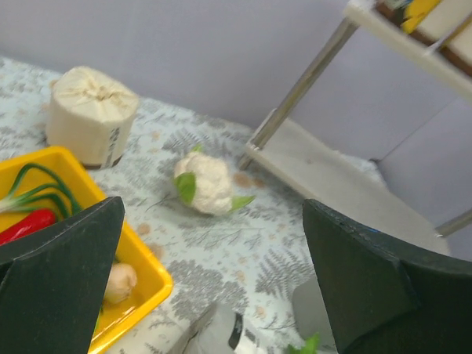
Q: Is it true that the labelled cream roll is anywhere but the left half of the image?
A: no
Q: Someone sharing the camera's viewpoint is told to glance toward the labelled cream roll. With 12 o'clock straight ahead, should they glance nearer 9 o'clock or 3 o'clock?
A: 9 o'clock
